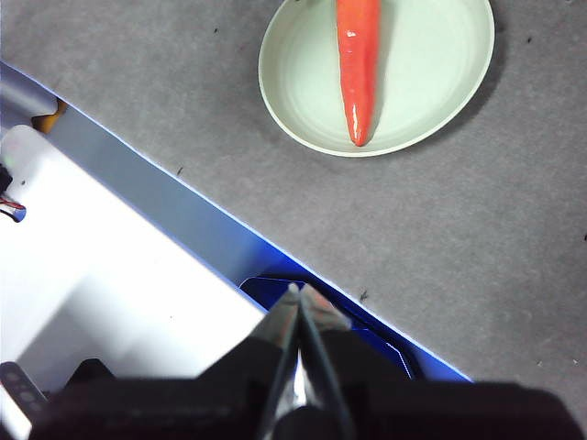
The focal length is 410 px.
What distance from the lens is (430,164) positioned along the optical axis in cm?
33.8

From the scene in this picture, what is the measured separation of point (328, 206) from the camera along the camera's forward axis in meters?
0.36

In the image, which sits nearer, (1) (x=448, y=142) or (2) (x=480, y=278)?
(2) (x=480, y=278)

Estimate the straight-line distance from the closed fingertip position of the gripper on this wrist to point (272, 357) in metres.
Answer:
0.05

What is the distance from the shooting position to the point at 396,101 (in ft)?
1.17

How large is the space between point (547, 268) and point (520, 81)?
0.15 meters

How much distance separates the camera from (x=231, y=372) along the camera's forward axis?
3.18 inches

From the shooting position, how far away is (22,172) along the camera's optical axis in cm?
47.2

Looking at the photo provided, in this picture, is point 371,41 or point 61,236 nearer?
point 371,41

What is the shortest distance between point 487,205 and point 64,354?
0.41m

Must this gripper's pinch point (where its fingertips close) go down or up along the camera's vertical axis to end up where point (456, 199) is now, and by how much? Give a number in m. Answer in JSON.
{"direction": "up", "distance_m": 0.041}

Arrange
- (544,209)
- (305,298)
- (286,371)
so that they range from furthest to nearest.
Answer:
(544,209)
(305,298)
(286,371)

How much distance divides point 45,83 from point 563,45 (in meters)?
0.54

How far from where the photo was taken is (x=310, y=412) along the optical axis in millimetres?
78

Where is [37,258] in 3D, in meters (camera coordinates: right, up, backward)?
(-0.277, -0.041, -0.437)

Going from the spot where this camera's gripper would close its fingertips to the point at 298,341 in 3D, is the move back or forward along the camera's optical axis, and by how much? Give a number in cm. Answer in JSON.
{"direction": "back", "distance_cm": 1.8}

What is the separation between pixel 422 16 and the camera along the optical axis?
36.7cm

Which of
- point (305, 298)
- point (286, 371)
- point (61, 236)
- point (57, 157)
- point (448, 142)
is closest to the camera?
point (286, 371)

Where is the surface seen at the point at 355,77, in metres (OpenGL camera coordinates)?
(0.046, 0.120, -0.352)

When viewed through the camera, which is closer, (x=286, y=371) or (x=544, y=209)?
(x=286, y=371)

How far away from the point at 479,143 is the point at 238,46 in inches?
10.07

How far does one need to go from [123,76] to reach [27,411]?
0.34 meters

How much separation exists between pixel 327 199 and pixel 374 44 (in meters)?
0.14

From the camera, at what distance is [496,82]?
13.29 inches

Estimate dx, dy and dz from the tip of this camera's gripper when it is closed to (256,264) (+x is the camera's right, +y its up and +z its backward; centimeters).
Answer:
(-12.4, -10.2, -101.8)

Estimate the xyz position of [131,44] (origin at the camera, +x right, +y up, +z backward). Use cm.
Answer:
(-19.2, 19.8, -47.1)

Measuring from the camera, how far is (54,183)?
0.45 metres
